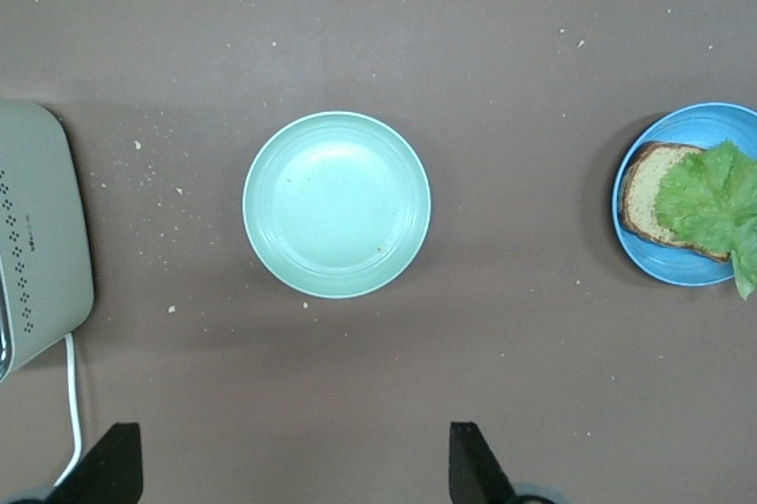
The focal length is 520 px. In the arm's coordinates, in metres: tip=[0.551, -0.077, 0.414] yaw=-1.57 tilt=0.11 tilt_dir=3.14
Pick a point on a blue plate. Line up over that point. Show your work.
Blue plate: at (336, 197)
Going straight down, the gripper lands at: (321, 219)
Gap right in the image ≈ 0.017 m
Gap up in the image ≈ 0.024 m
Image right, in the arm's axes = (cos(yaw), sin(yaw)) = (cos(-1.57), sin(-1.57)) = (0.001, -1.000)
Image up, in the arm's axes = (-sin(yaw), cos(yaw)) = (1.000, 0.001)
Move = gap right × image right + gap up × image up = 0.017 × (0.001, -1.000) + 0.024 × (1.000, 0.001) = (0.024, -0.017) m
New position = tip + move = (0.551, -0.077) + (0.024, -0.017) = (0.575, -0.094) m
Length of the move = √(0.024² + (-0.017)²) = 0.029 m
Lined up already (within 0.02 m)? 0.029 ≥ 0.02, so no
